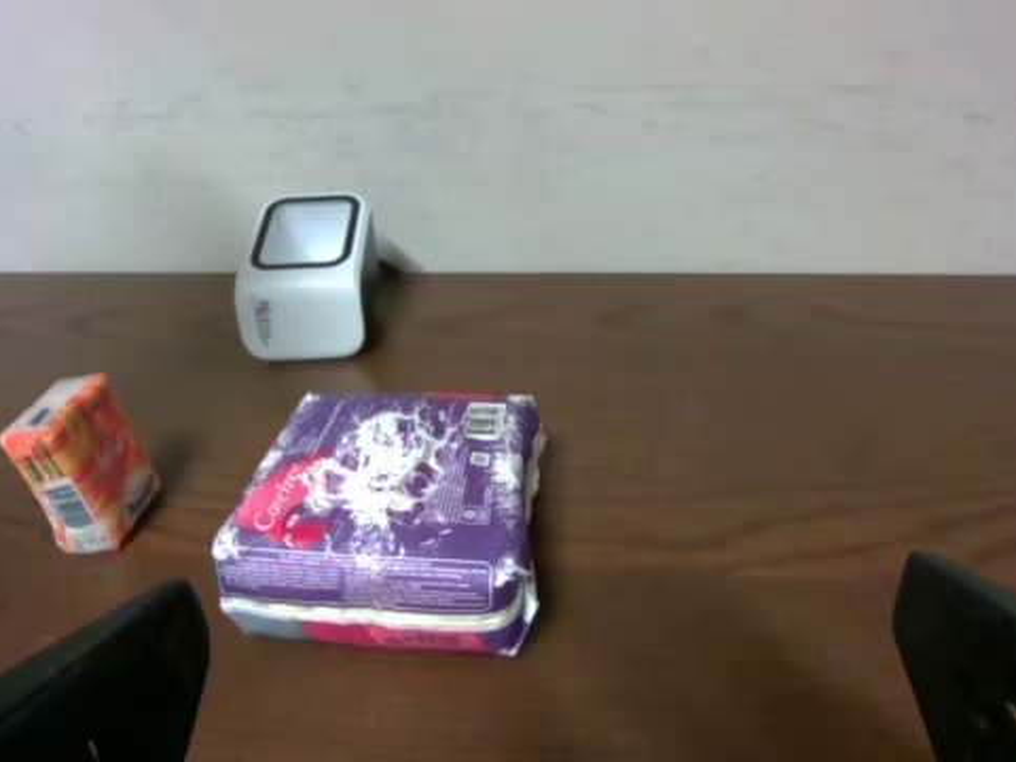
- Straight-line distance, the white scanner at [312, 267] to the orange box at [70, 445]?
(a) 3.9 in (b) 33.0 in (c) 7.9 in (d) 16.1 in
- (c) 7.9 in
- In terms of distance to the camera, which is greater: the white scanner or the orange box?
(a) the orange box (b) the white scanner
- (b) the white scanner
- What's the span of the orange box along its longest direction?
(a) 4.8 in (b) 2.0 in (c) 3.1 in (d) 7.3 in
- (c) 3.1 in
